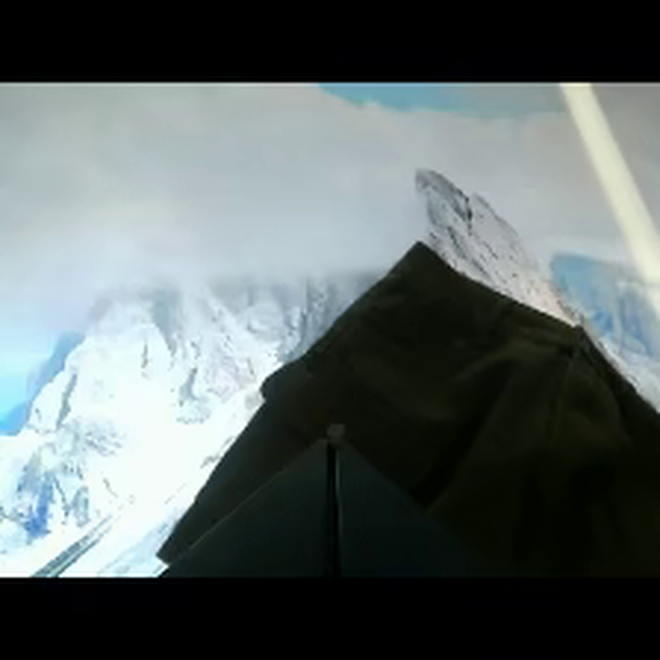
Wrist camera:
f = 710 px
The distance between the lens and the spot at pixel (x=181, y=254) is 624 mm.
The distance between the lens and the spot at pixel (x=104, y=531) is 507 mm.
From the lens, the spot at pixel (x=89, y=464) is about 524 mm away.
